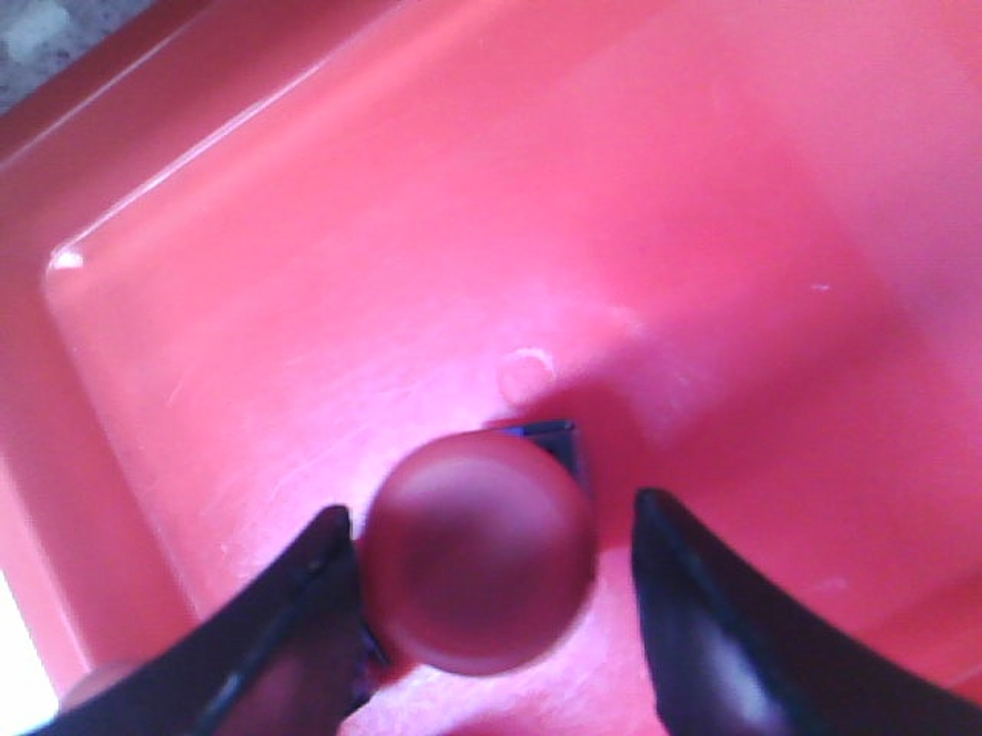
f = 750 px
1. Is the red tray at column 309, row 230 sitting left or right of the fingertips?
left
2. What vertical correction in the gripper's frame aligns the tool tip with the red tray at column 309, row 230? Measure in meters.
0.028 meters up
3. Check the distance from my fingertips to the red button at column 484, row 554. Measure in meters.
0.003 meters
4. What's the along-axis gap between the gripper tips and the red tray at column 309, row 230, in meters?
0.112 meters
